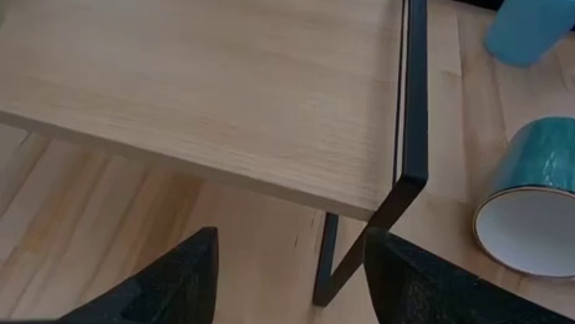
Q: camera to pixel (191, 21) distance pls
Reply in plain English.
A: I'd say 0.255 m.
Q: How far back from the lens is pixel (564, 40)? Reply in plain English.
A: It's 0.601 m away.
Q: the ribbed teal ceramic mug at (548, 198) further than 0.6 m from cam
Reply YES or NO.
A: NO
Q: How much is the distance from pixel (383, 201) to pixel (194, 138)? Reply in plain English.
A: 0.097 m or so.
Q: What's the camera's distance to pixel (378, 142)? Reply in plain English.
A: The camera is 0.222 m from pixel (378, 142).
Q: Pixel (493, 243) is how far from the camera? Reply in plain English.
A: Somewhere near 0.360 m.
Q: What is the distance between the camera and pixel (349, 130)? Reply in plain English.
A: Somewhere near 0.224 m.
